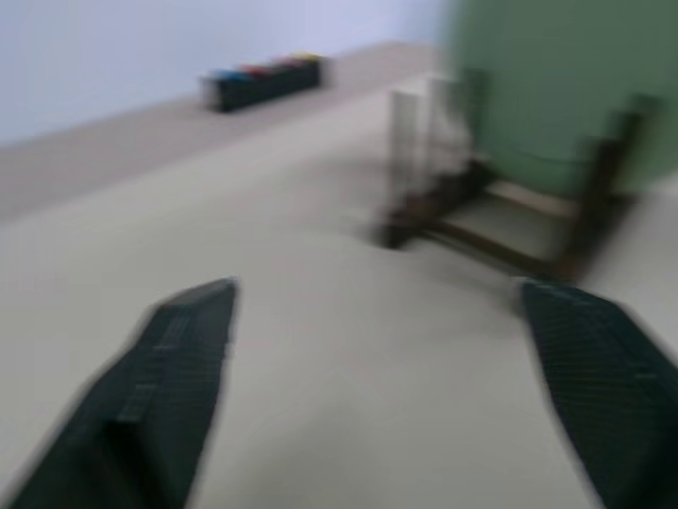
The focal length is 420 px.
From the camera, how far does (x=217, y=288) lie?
0.091 m

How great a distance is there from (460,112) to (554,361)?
0.252 metres

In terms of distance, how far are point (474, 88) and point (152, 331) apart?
27.5 centimetres

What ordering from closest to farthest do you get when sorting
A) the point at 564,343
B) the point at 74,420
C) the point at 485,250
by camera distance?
1. the point at 74,420
2. the point at 564,343
3. the point at 485,250

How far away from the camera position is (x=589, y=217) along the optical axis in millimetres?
231

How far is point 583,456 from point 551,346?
0.021 meters

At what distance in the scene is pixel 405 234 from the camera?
0.914 ft

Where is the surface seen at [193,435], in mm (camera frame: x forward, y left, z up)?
(73, 26, -32)

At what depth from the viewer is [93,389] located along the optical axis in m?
0.062

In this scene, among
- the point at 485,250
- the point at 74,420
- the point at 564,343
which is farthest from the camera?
the point at 485,250

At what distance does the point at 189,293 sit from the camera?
0.086m

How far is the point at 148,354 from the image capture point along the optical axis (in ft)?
0.214

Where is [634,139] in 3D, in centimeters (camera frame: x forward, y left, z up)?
(20.5, -14.6, 5.8)

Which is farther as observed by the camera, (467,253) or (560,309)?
(467,253)

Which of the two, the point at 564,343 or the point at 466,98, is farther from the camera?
the point at 466,98

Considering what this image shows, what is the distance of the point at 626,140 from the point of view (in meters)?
0.205

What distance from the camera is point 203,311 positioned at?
0.261 ft

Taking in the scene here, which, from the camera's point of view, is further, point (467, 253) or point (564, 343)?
point (467, 253)

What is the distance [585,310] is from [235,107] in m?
0.538

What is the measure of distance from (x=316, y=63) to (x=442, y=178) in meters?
0.373

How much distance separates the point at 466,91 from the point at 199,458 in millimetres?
281

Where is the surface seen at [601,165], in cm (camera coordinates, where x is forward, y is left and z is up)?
(21.5, -13.6, 4.7)

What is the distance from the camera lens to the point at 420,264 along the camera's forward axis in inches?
10.42
